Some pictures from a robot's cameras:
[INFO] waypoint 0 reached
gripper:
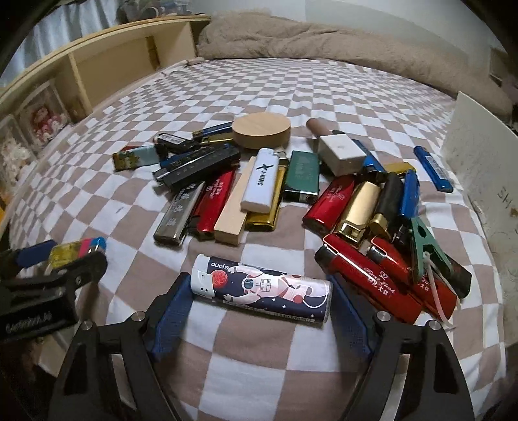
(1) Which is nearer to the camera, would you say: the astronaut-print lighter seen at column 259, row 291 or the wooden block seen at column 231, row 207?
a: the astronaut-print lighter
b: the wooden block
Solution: a
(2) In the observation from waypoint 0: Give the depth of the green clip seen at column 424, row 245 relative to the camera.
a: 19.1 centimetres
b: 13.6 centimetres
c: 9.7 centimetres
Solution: c
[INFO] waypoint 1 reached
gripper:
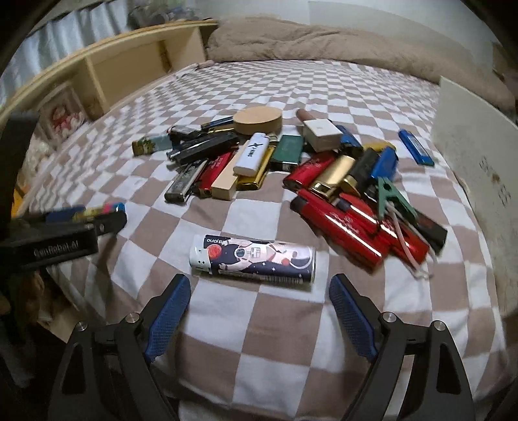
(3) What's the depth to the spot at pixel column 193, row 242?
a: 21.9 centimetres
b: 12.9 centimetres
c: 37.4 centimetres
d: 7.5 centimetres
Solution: b
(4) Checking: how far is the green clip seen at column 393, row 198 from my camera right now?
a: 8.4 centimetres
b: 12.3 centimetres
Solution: b
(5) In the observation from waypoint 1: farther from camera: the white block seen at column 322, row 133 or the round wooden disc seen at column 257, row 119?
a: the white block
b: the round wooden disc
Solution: b
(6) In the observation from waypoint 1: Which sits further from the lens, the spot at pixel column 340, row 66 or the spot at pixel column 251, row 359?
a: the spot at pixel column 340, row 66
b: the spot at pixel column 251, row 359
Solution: a
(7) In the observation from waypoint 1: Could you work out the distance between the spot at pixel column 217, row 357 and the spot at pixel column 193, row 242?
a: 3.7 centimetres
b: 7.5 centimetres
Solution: b
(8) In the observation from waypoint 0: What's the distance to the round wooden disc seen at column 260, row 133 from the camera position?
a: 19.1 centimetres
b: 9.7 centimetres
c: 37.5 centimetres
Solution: a
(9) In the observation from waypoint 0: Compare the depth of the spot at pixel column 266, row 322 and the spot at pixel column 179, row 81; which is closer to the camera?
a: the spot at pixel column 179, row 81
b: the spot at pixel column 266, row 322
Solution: b
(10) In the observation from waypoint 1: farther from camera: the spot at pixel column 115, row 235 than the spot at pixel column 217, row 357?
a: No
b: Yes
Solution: b
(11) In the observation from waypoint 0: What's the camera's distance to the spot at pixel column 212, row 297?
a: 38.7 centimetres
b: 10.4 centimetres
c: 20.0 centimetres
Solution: b
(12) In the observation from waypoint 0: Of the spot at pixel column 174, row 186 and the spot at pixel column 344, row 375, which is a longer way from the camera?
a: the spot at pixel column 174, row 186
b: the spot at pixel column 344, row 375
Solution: a
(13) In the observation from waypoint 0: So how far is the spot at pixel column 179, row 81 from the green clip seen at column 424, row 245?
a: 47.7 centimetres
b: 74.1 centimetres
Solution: b
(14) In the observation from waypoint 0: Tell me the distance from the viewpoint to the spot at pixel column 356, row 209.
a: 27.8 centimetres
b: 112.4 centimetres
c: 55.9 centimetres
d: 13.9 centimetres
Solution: d
